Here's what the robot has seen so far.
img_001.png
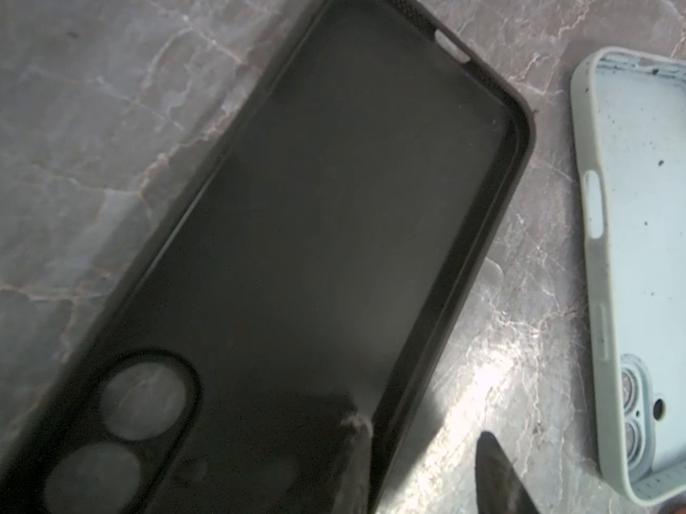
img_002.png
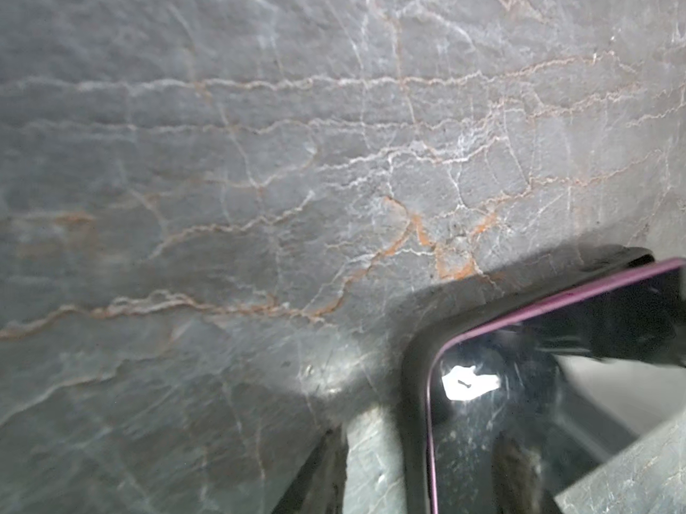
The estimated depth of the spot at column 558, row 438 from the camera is 127mm.
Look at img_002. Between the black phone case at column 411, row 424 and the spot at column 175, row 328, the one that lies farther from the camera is the black phone case at column 411, row 424.
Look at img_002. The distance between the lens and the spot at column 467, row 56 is 103mm.
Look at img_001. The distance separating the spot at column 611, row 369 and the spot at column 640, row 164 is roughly 75mm.
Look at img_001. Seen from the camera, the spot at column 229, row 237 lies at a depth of 98mm.
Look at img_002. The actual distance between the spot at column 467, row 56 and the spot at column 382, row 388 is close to 98mm.
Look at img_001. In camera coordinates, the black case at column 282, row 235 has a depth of 100mm.
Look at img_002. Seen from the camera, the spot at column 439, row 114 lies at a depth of 102mm.
